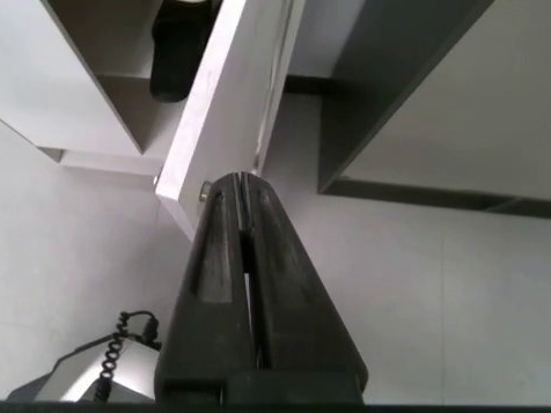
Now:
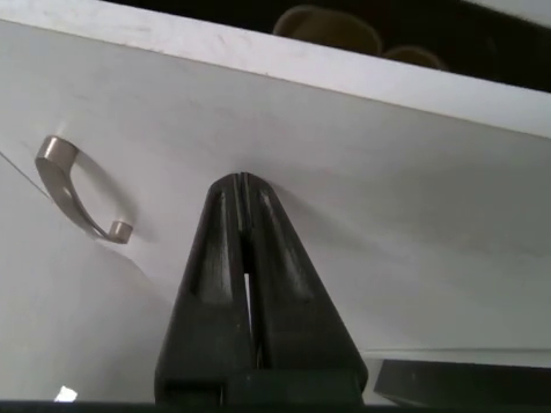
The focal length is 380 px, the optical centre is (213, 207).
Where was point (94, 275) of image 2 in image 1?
[70, 195]
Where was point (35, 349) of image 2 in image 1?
[45, 267]
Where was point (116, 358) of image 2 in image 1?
[112, 248]
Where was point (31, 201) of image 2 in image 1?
out of view
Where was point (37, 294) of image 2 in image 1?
[30, 226]
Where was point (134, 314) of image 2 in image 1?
[114, 211]
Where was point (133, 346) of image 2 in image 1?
[122, 235]
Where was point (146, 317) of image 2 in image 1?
[124, 210]
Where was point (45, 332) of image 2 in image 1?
[48, 252]
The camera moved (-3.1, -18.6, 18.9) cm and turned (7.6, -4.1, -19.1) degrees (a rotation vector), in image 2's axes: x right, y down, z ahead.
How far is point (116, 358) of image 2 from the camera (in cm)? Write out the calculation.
In image 1: (112, 248)
Lens distortion: small
With the camera's turn undone = (112, 248) rotated by (-7.6, 4.1, 19.1) degrees = (123, 267)
Parallax in y = 267 - 358 = -91 px
Pixels from centre = 267 - 207 = 60 px
Depth = (focal length · move down - pixels from centre · move ahead) / parallax = (380 · (-18.6) - 60 · 18.9) / (-91) = (-7068 - 1134) / (-91) = -8202 / (-91) = 90.1 cm
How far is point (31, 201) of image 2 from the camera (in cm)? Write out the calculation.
In image 1: out of view, so can't triangulate
Depth ≈ 105.0 cm
